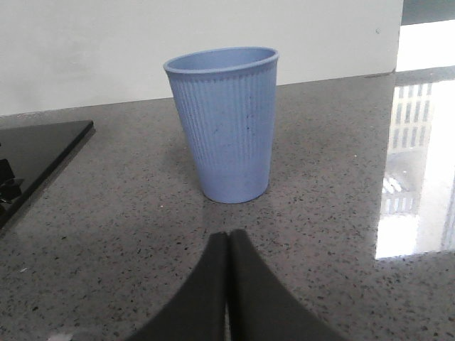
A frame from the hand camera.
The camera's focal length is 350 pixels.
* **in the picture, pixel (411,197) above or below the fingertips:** above
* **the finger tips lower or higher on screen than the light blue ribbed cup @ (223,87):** lower
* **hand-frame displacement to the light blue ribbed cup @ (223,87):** 0.2 inches left, 1.5 inches up, 4.9 inches forward
